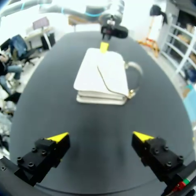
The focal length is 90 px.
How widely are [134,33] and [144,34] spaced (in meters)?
0.388

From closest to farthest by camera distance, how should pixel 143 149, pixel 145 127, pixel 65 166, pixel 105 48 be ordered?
pixel 143 149 < pixel 65 166 < pixel 145 127 < pixel 105 48

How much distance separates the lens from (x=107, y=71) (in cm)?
21.6

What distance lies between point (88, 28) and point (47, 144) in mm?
2904

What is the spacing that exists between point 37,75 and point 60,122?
0.855 ft

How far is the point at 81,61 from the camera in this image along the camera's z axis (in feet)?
1.169

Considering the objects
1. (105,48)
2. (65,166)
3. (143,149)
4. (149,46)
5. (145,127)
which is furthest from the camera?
(149,46)

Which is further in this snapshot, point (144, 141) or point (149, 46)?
point (149, 46)

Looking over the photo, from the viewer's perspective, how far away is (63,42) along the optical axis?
52.8 centimetres

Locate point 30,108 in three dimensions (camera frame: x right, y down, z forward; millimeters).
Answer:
(-218, 31, 217)

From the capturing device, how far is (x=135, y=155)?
0.158 m

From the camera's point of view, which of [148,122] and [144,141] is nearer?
[144,141]

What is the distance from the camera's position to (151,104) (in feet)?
0.798

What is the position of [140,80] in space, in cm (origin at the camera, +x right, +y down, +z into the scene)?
(16.3, -6.8, 30.1)

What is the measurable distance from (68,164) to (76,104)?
15.8 cm

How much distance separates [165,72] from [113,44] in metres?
2.126

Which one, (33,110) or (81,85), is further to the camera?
(33,110)

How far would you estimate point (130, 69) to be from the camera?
0.339m

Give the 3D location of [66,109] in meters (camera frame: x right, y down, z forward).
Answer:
(-0.085, 0.031, 0.222)

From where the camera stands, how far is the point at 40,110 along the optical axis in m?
0.216

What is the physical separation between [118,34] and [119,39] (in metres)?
0.425

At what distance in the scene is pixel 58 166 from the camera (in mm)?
136

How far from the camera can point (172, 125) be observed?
0.199 metres
